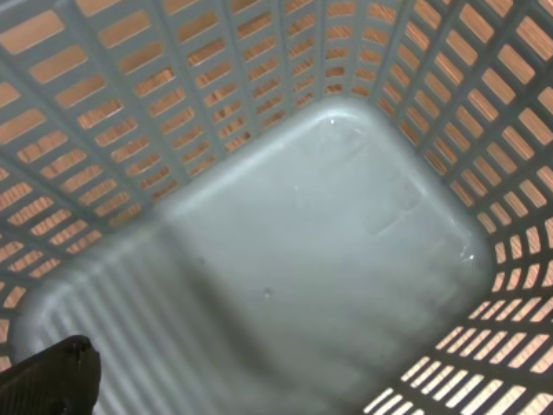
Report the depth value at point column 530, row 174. ~27.9 cm
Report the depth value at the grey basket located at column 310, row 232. ~39.1 cm
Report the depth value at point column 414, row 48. ~30.9 cm
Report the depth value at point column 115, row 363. ~37.3 cm
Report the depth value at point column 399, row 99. ~36.6 cm
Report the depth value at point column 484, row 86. ~27.0 cm
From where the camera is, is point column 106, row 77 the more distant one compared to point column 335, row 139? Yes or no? no
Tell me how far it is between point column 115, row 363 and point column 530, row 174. ~34.2 cm
